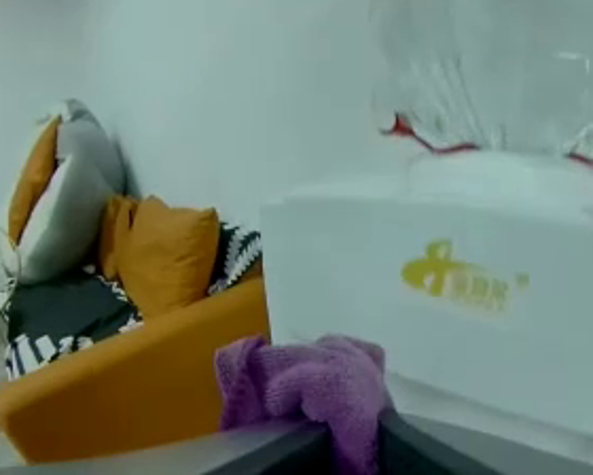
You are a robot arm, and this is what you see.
the point at x=265, y=264 depth (from camera) (centimeters): 24.0
orange sofa position in the image: x=100, y=367
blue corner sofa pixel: Blue corner sofa not found.
measured depth of the point at x=320, y=310 (centimeters): 21.0
